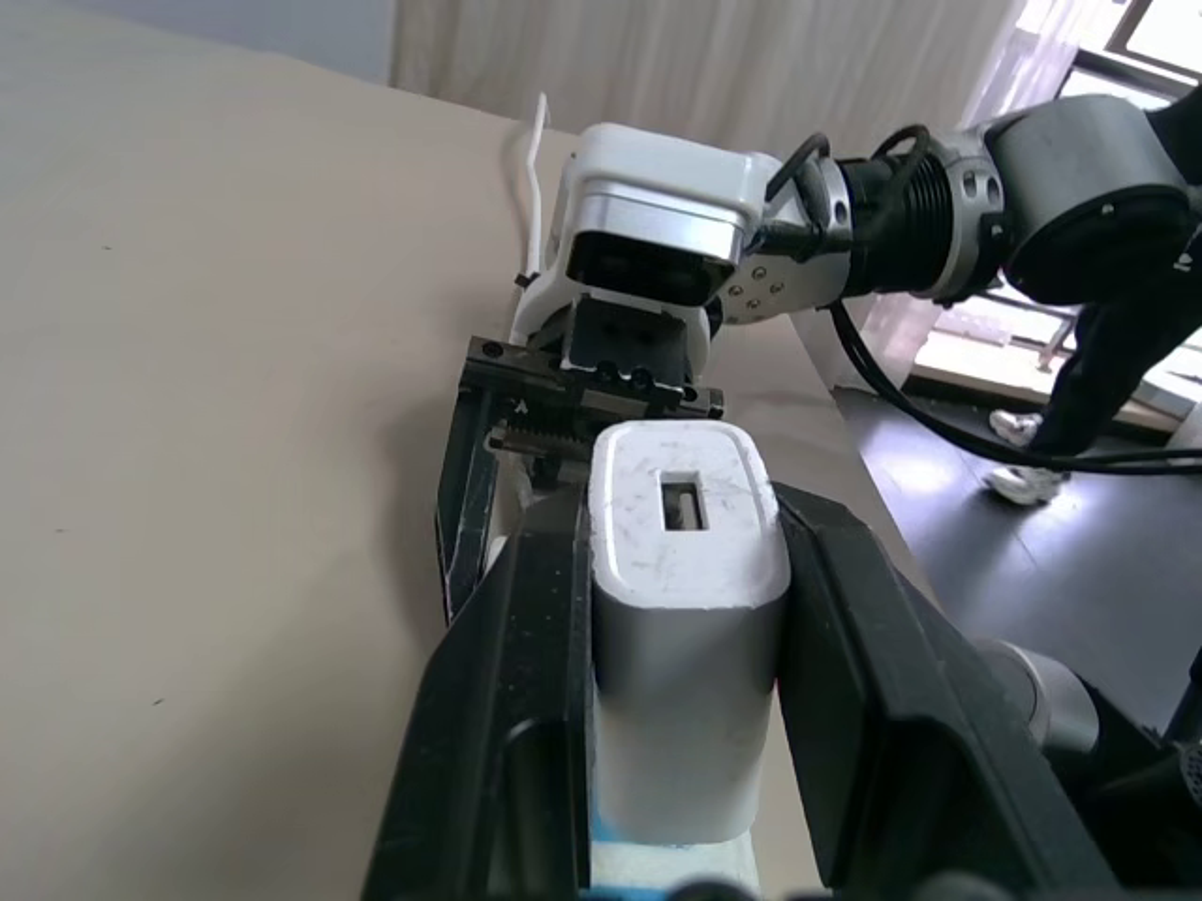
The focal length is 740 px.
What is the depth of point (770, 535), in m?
0.09
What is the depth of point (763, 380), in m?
0.36
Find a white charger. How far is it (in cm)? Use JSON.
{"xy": [680, 641], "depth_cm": 8.0}
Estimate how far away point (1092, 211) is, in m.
0.26
